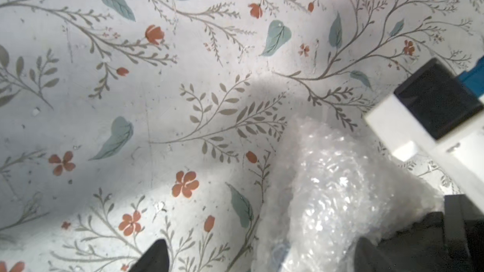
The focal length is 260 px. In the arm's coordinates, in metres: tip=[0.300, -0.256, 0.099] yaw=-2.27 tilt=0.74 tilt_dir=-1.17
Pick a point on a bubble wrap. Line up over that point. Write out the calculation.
Bubble wrap: at (339, 195)
Spot straight below the gripper: (209, 207)
Offset right in the image: about 0.062 m
Offset up in the image: about 0.010 m
Image right, in the arm's axes = (cos(yaw), sin(yaw)) = (cos(-2.27), sin(-2.27)) = (-0.644, -0.765)
Image up, in the arm's axes = (-sin(yaw), cos(yaw)) = (0.765, -0.644)
Move = offset right * image right + offset up * image up = 0.062 * (-0.644, -0.765) + 0.010 * (0.765, -0.644) = (-0.032, -0.054) m
New position = tip + move = (0.300, -0.256) + (-0.032, -0.054) = (0.268, -0.310) m
Length of the move = sqrt((-0.032)^2 + (-0.054)^2) = 0.063 m
Lined up before the move (within 0.02 m)? 0.063 >= 0.02, so no
